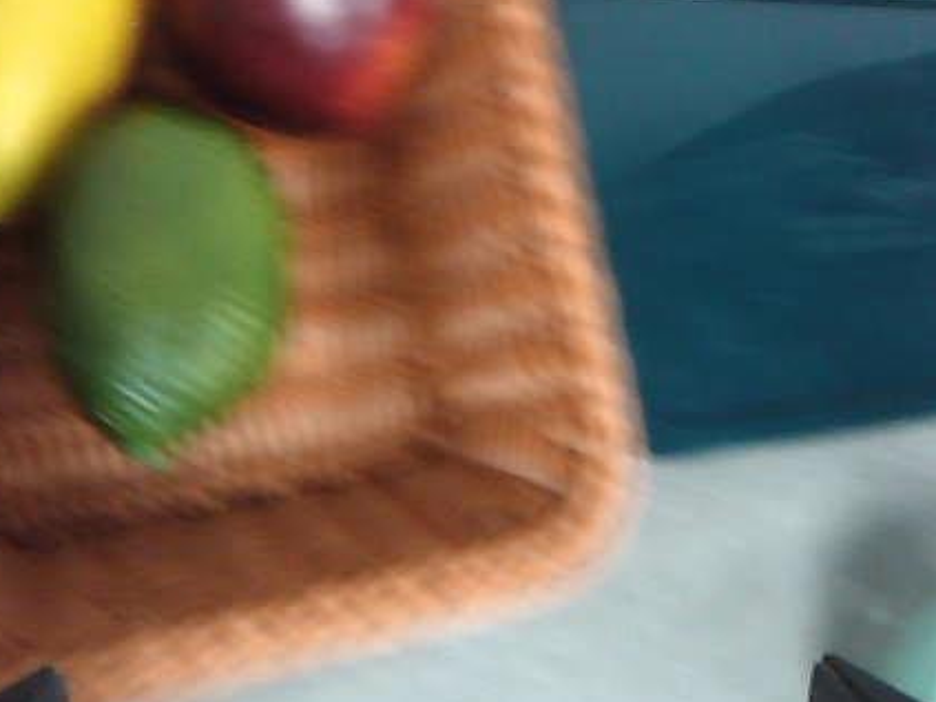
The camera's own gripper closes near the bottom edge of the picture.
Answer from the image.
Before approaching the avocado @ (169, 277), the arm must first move 2.5 inches to the left and 1.1 inches up.
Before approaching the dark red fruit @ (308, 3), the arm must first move 1.3 inches to the left and 3.4 inches up.
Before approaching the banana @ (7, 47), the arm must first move 4.0 inches to the left and 3.0 inches up.
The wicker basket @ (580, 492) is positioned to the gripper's right.
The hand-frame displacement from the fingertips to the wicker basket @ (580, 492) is 1.3 inches to the right, 1.2 inches down and 5.2 inches forward.
